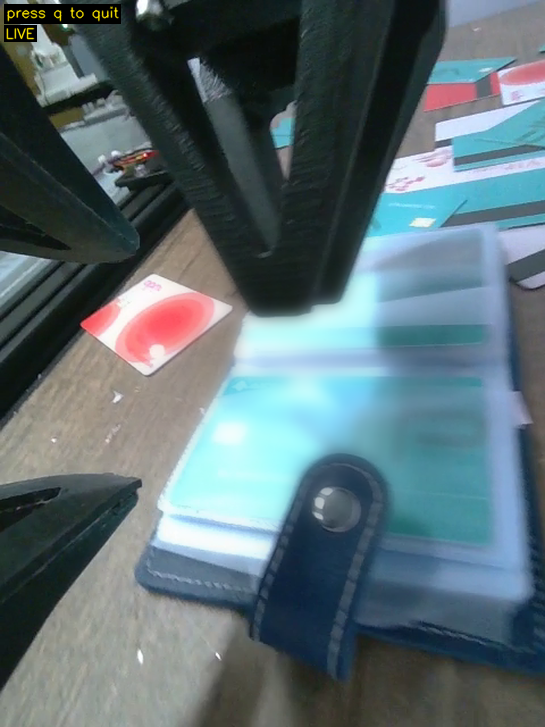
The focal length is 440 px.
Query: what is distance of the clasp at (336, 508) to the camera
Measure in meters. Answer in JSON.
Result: {"value_m": 0.096}
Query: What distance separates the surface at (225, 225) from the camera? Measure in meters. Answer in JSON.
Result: {"value_m": 0.099}
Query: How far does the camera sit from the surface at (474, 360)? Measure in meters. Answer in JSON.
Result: {"value_m": 0.138}
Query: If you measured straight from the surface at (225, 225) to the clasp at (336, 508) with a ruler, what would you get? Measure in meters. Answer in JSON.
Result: {"value_m": 0.067}
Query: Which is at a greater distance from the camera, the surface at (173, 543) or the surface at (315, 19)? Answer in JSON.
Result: {"value": "surface at (173, 543)"}
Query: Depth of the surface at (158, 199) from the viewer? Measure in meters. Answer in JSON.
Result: {"value_m": 0.382}
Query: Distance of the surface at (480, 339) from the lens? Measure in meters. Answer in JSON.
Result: {"value_m": 0.140}
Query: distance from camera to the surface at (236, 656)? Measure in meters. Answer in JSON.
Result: {"value_m": 0.105}
